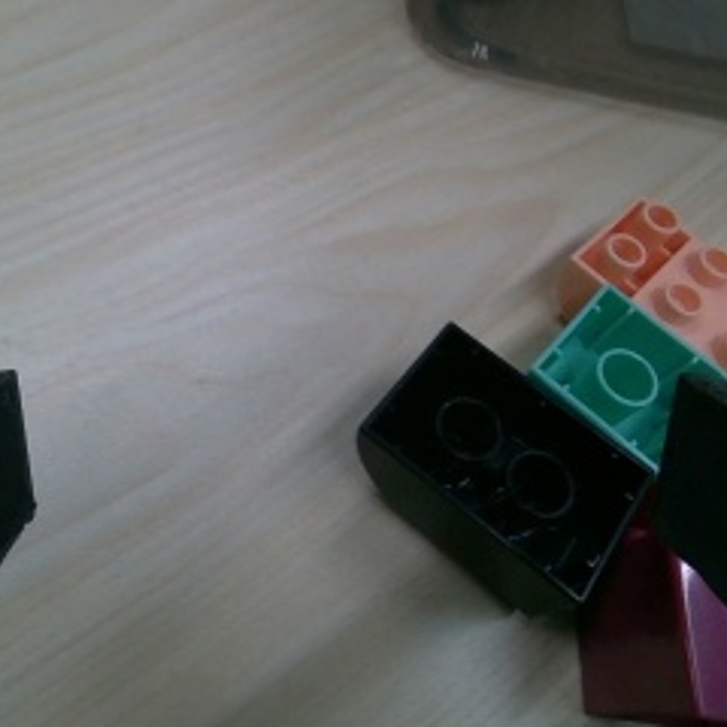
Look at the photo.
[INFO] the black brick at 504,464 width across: 48 mm
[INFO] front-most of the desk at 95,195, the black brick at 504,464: The black brick
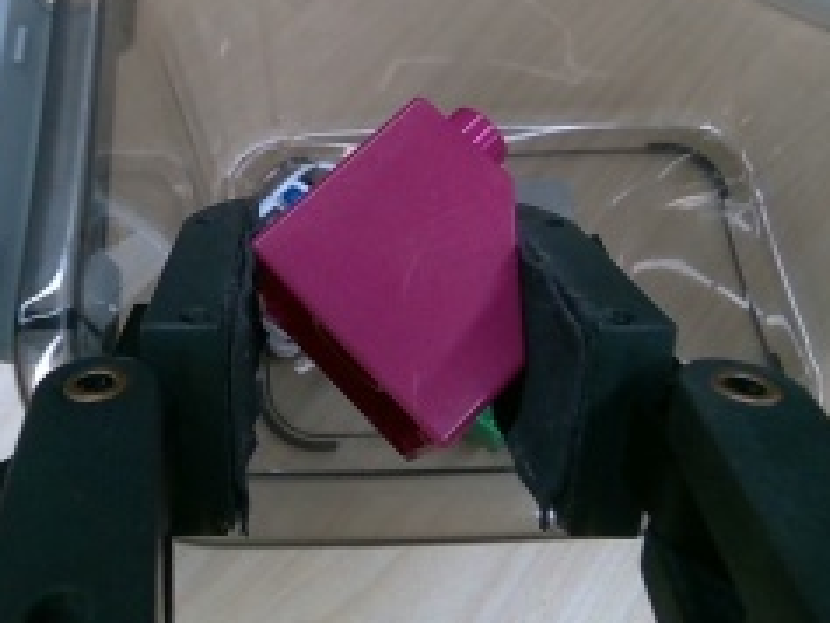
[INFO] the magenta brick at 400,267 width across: 33 mm
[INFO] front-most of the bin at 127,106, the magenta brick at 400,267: The magenta brick
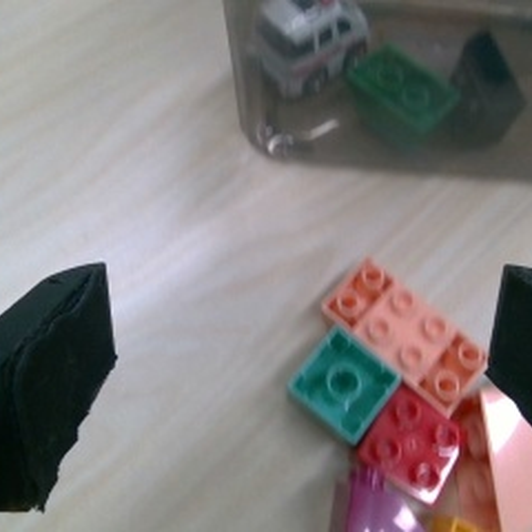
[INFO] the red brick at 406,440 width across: 32 mm
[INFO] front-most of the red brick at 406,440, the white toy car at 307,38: The red brick
